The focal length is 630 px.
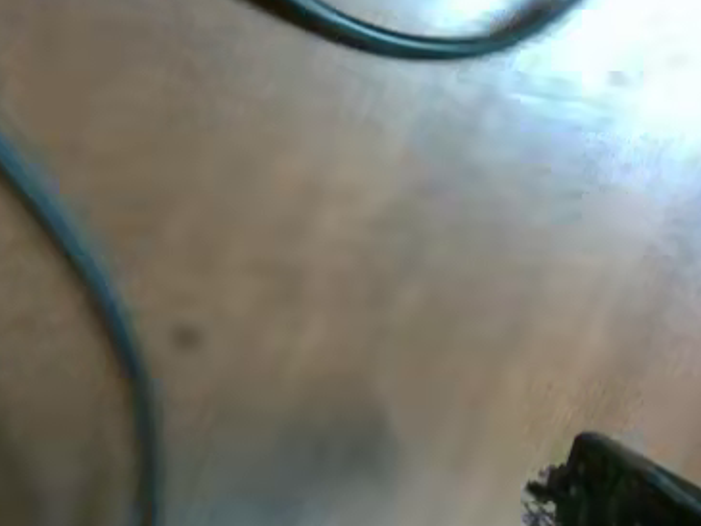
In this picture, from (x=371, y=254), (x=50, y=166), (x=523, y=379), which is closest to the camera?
(x=50, y=166)

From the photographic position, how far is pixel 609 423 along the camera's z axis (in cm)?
14.6

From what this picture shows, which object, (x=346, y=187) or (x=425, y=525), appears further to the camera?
(x=425, y=525)

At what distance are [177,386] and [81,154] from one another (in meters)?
0.043

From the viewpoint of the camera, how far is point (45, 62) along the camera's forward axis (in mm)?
86

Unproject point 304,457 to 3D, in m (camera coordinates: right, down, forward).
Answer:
(-0.009, 0.037, 0.121)

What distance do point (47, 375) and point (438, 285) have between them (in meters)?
0.071

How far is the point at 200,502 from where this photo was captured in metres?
0.116

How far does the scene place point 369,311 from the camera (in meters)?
0.117

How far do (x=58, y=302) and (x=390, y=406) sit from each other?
65mm

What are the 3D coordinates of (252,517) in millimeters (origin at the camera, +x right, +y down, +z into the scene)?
(-19, 49, 121)

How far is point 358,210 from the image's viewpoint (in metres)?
0.110

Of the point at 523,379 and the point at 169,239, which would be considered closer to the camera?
the point at 169,239

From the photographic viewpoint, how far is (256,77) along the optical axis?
0.098 metres

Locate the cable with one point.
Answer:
[73,252]

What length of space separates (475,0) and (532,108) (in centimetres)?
2.2

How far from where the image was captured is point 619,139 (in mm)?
125

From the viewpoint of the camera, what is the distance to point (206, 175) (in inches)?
3.90
